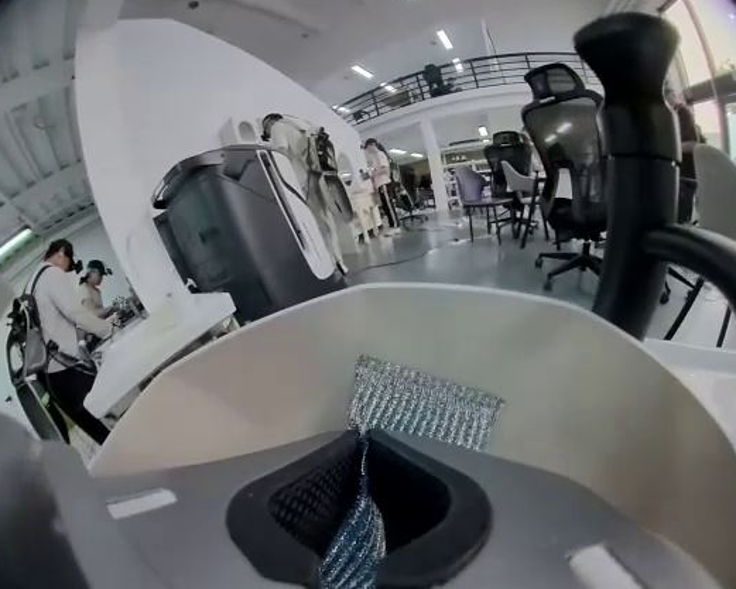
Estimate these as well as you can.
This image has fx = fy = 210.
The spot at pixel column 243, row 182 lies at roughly 834 mm from the camera.
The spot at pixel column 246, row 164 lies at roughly 836 mm from the camera.
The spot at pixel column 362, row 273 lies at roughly 2151 mm from the camera.
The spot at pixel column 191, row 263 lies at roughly 919 mm from the camera.
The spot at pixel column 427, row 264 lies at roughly 1913 mm from the camera.
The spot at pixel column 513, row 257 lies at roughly 1626 mm from the camera.
